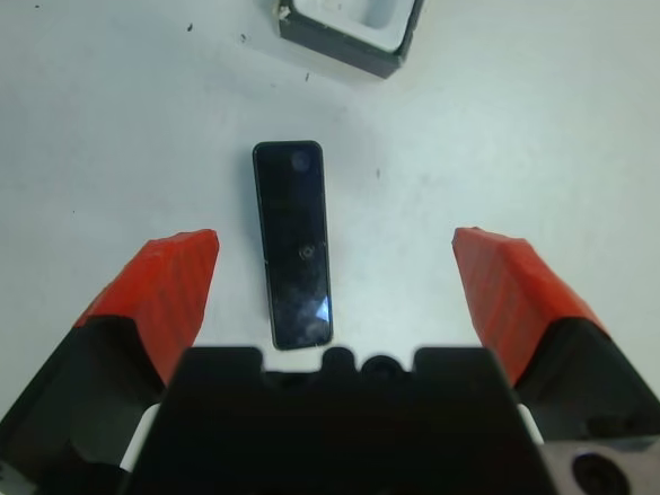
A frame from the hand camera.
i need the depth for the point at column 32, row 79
About 12.8 centimeters.
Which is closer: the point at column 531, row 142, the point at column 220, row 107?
The point at column 220, row 107.
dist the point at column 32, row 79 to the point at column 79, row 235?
About 6.0 centimeters.
